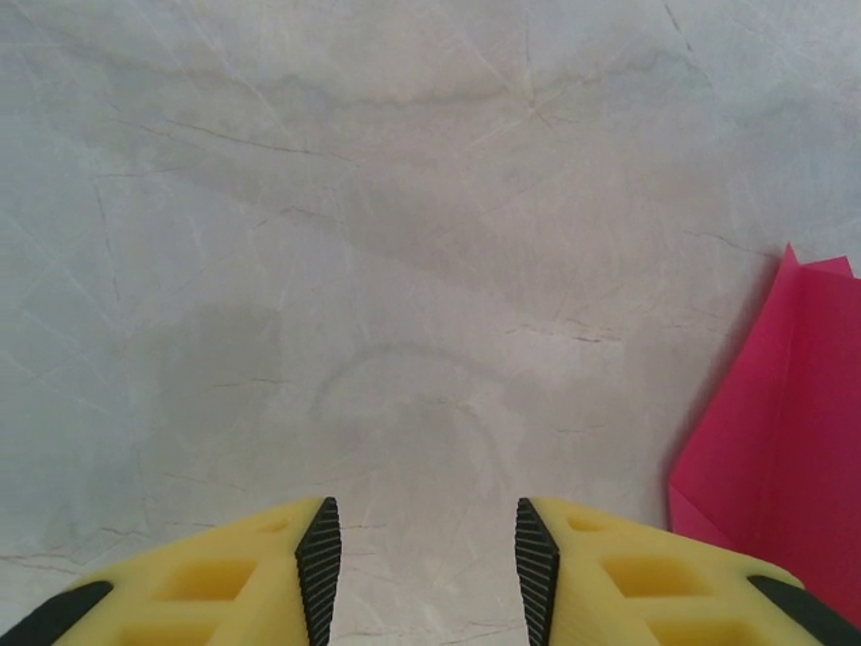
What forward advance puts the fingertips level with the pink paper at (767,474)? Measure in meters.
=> 0.072
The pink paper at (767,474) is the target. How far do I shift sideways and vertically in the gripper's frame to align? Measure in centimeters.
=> right by 11.9 / down by 5.4
